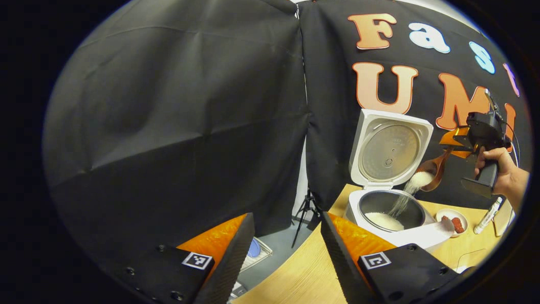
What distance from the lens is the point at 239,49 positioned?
0.50m

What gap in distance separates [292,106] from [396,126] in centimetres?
59.3

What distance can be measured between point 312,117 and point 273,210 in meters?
0.73

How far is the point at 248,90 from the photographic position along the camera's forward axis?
1.912ft

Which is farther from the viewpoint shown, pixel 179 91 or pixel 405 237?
pixel 179 91

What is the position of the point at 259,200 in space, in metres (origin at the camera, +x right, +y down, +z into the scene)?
(-0.055, 0.264, 0.757)

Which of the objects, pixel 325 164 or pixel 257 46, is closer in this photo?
pixel 257 46

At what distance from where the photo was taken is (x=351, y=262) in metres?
0.06

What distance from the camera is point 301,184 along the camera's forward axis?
1.19 metres

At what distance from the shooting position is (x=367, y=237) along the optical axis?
86 mm

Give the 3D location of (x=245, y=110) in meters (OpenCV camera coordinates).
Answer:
(-0.093, -0.178, 0.596)

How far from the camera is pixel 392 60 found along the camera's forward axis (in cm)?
51.1

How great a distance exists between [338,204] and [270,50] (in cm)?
83.5

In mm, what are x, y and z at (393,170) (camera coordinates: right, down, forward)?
(373, 67, 392)

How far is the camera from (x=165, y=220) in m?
0.40

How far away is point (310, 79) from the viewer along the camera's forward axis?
0.87 meters

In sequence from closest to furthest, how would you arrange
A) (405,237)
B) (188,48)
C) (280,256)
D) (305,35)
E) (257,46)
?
(405,237) < (188,48) < (257,46) < (305,35) < (280,256)

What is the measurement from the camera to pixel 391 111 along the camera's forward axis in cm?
61.6

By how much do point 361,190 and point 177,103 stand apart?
61.0 centimetres

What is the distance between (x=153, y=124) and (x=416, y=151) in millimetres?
737

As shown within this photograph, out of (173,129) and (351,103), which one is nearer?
(173,129)

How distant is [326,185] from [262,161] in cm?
57.0

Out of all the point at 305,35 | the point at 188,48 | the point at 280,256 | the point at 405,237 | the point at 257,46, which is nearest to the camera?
the point at 405,237
